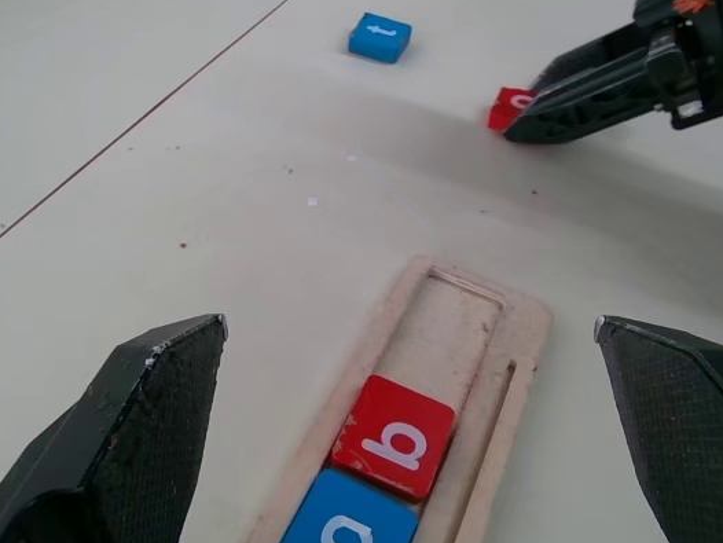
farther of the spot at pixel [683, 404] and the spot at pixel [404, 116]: The spot at pixel [404, 116]
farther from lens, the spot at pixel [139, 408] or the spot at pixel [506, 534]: The spot at pixel [506, 534]
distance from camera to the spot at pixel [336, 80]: 28.1 cm
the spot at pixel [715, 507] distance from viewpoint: 6.8 cm
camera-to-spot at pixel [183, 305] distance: 18.9 cm
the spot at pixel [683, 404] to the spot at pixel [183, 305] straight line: 15.7 cm
